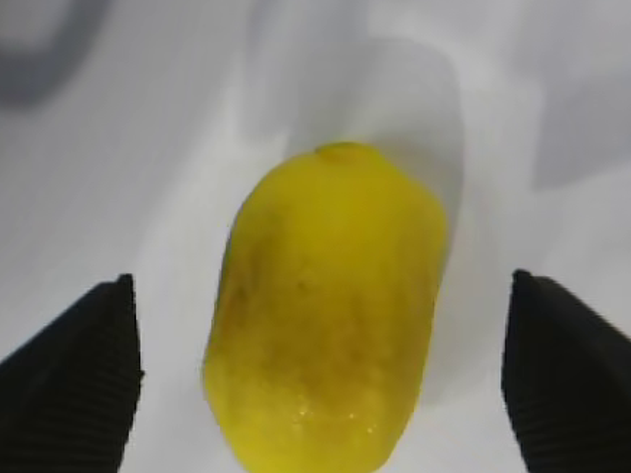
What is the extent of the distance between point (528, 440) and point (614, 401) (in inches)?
1.22

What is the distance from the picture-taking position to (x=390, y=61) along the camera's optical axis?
0.547 feet

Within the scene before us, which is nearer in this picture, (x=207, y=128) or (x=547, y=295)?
(x=547, y=295)

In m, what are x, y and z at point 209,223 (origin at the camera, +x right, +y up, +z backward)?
(-0.027, 0.003, -0.179)

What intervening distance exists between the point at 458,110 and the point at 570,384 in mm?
84

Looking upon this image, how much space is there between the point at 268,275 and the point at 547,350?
53mm

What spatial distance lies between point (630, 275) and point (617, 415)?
8.6 cm

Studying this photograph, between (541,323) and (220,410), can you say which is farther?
(220,410)

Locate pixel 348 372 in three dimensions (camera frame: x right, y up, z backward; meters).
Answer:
(0.006, -0.024, -0.130)

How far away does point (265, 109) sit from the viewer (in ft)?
0.570

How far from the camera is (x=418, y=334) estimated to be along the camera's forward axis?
140 mm

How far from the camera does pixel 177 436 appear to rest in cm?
19.4

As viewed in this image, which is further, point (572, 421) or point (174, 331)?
point (174, 331)

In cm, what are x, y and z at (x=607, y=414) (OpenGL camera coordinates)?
(3.4, -2.1, -8.6)

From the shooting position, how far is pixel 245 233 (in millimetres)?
141

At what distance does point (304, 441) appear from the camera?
13.3 centimetres

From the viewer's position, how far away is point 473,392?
0.571 feet

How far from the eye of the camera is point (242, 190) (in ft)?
0.574

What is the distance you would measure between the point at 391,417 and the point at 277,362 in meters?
0.024

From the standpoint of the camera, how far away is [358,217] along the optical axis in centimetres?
13.2

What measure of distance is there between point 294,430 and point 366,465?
0.053ft
